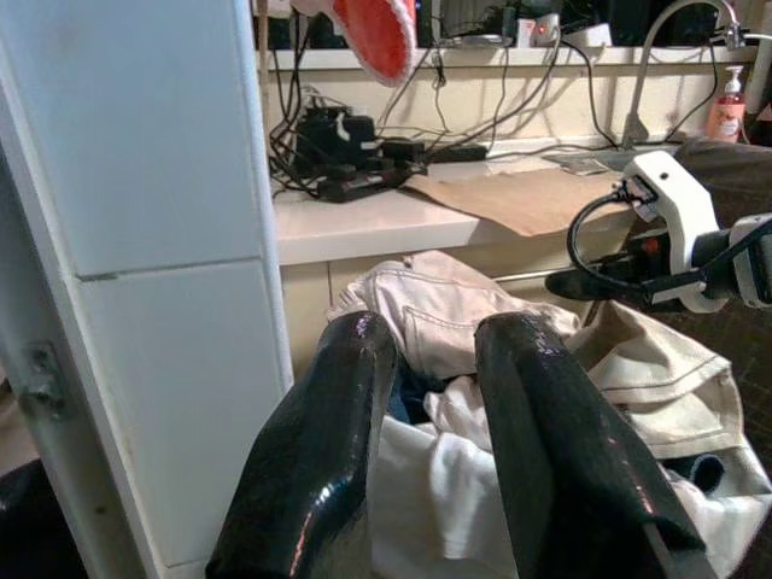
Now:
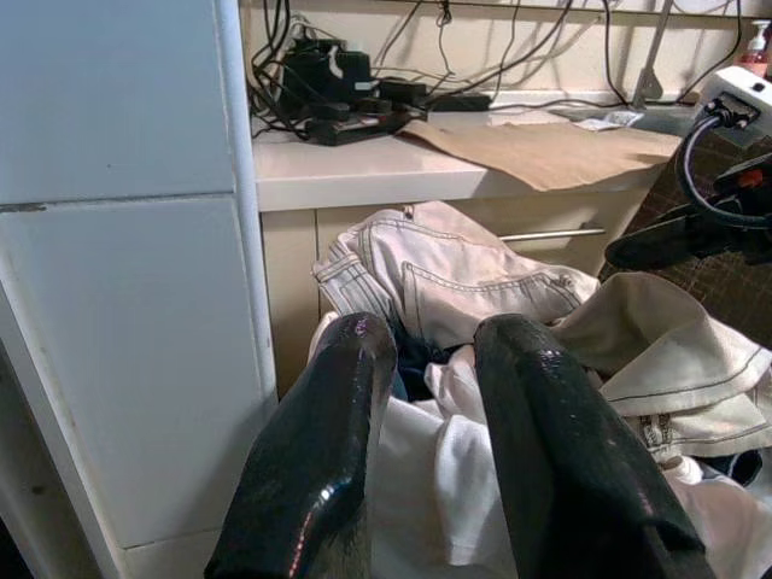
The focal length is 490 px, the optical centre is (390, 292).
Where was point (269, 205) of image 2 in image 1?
[288, 260]
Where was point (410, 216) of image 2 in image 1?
[409, 265]
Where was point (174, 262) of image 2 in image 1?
[213, 315]
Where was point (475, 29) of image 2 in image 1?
[469, 88]
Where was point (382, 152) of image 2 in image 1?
[387, 206]
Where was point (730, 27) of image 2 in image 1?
[707, 72]
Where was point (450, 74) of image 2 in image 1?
[448, 129]
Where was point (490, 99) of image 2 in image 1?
[486, 149]
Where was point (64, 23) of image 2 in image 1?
[137, 144]
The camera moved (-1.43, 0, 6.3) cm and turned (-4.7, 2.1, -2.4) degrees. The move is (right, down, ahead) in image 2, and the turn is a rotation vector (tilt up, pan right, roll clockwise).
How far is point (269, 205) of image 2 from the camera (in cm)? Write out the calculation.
Match in image 1: (288, 260)
Lens distortion: small
Corrected for the turn = (288, 260) rotated by (4.7, -2.1, 2.4) degrees = (270, 214)
Shift in y = 214 - 205 = 9 px, too small to triangulate
Depth by eye ≈ 50.4 cm
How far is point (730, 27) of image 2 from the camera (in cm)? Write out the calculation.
Match in image 1: (707, 72)
Lens distortion: small
Corrected for the turn = (707, 72) rotated by (4.7, -2.1, 2.4) degrees = (704, 41)
Shift in x = 704 - 730 = -26 px
Pixels from centre = 704 - 390 = 314 px
Depth = (focal length × move right - pixels from centre × move ahead) / shift = (490 × (-1.43) - 314 × 6.3) / (-26) = (-700.7 - 1978.2) / (-26) = -2678.9 / (-26) = 103.0 cm
